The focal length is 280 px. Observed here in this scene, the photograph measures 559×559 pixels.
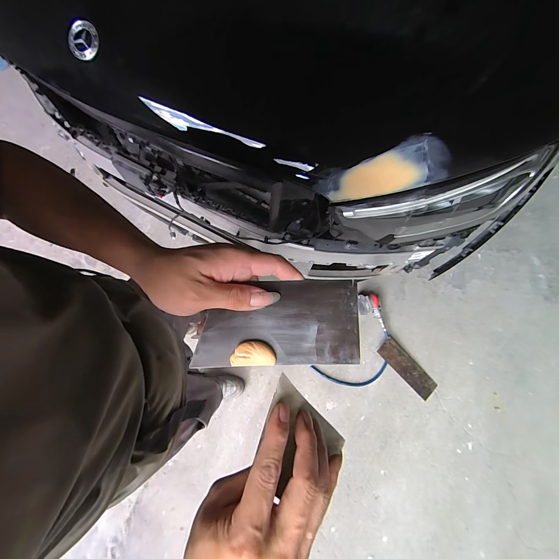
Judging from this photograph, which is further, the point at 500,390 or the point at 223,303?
the point at 500,390

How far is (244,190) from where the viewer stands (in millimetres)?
935

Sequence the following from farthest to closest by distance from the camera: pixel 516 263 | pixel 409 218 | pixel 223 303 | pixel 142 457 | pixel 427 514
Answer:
pixel 516 263, pixel 427 514, pixel 409 218, pixel 142 457, pixel 223 303

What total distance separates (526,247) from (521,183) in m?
1.183

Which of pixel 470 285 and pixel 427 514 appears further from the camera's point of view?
pixel 470 285

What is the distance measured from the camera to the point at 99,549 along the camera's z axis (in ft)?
3.625

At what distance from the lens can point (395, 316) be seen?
1388 mm

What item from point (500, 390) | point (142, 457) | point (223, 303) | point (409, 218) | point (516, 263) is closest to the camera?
point (223, 303)

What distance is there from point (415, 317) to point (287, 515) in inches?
53.88

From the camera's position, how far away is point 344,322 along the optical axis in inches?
9.77

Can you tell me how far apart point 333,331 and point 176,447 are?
0.422 metres

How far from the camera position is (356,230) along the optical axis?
74.1 cm

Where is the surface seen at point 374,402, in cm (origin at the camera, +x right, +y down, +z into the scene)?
(43.5, 56.2, 126.7)

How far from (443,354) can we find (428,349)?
0.082 meters

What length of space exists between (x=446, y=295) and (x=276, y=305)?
4.768 feet

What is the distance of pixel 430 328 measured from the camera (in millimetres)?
1364

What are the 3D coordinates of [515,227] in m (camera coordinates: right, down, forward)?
(1.315, -0.289, 1.538)

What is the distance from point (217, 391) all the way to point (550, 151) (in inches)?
35.38

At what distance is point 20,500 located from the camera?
7.45 inches

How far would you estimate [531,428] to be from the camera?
1.246m

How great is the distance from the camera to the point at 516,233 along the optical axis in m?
1.530

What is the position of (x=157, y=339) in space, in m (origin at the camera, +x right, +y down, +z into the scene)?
(-0.172, 0.084, 0.394)

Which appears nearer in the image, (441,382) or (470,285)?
(441,382)
